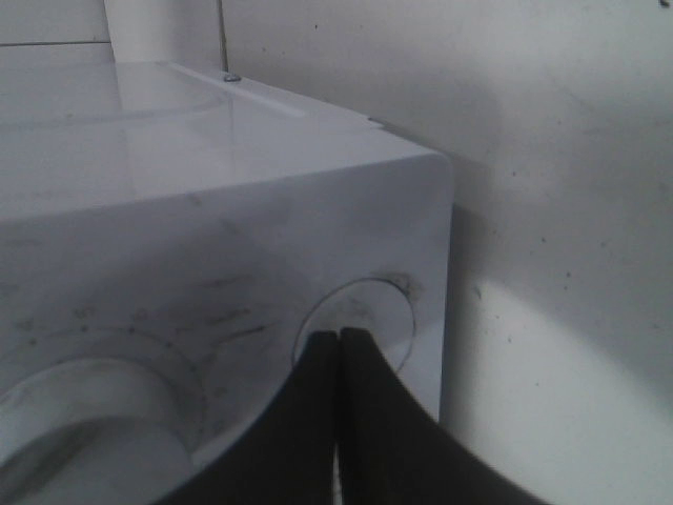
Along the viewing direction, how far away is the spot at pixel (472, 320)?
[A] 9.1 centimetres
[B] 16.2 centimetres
B
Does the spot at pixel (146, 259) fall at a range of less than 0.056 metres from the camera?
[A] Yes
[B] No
B
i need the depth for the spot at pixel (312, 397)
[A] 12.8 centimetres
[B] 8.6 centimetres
B
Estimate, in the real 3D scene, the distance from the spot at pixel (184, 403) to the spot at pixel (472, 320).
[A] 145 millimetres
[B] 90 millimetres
B
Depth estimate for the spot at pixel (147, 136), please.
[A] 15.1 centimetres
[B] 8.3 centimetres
A
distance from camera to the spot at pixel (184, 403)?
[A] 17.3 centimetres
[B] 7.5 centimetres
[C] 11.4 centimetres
C
